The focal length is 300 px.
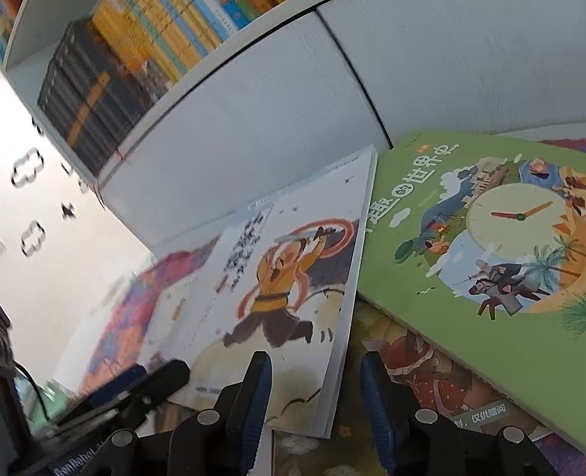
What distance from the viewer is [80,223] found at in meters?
1.359

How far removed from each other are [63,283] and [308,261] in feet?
5.277

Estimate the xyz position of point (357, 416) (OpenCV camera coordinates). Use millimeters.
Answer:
(26, 74, 105)

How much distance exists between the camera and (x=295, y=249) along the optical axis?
0.645 ft

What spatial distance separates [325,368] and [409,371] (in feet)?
0.119

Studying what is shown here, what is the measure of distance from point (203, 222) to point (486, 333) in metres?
0.422

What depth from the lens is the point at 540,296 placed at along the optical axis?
0.284ft

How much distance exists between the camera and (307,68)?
9.90 inches

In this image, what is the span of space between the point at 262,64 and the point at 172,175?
0.694 ft

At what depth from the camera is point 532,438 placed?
0.058 m

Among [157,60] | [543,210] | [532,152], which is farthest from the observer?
[157,60]

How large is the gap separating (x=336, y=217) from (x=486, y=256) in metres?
0.099

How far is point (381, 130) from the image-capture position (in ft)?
0.903

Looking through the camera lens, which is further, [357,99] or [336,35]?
[357,99]

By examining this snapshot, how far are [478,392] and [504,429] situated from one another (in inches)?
1.35

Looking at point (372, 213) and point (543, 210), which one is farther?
point (372, 213)

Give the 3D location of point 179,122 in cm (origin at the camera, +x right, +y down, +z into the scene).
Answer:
(-14.1, -14.7, 33.0)

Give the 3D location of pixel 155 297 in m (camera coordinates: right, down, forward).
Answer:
(-0.167, 0.066, 0.325)

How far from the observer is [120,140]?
1.288ft

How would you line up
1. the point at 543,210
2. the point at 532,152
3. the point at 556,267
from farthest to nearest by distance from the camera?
1. the point at 532,152
2. the point at 543,210
3. the point at 556,267

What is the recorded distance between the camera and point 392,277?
142mm

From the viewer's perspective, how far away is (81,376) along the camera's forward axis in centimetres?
36.1

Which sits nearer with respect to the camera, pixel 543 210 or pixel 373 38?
pixel 543 210
